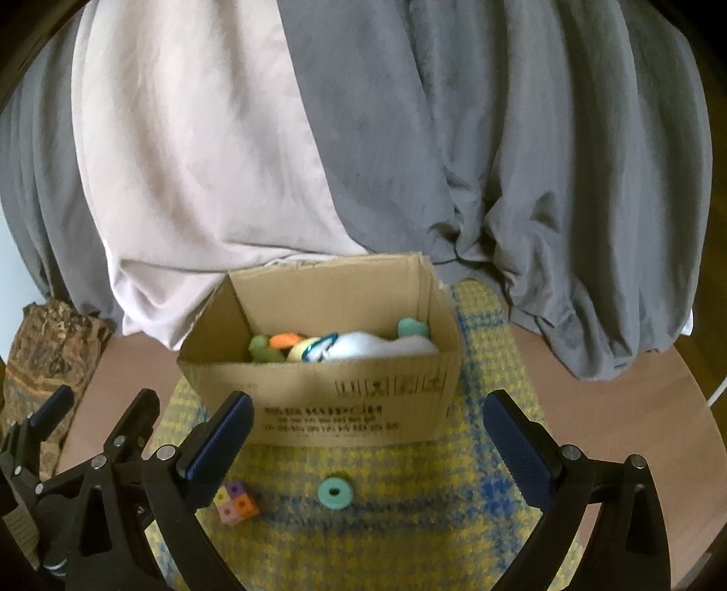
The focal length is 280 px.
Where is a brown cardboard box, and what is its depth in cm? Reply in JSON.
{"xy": [354, 409], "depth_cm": 22.6}
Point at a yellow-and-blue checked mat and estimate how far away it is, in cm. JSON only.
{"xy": [409, 523], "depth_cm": 21.4}
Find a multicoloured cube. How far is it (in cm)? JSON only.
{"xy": [236, 497], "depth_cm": 22.0}
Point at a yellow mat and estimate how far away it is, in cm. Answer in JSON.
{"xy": [409, 500], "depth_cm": 23.3}
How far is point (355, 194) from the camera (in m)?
0.412
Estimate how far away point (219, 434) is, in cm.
7.5
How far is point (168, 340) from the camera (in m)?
0.404
